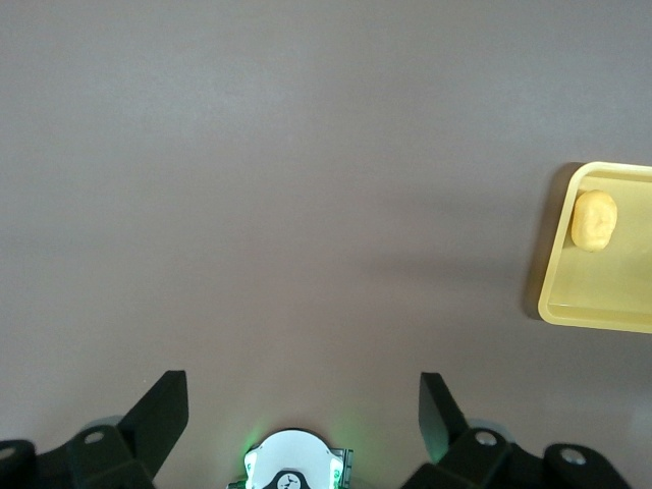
Question: How long is the potato seen at (595, 219)? Use inches.
Answer: 3.6

Question: How far away from the viewer does the potato seen at (595, 219) sit? Use inches.
Answer: 23.3

Question: Please compute the straight-line distance between the potato seen at (595, 219) and the tray seen at (556, 294). Use inches.
Answer: 5.2

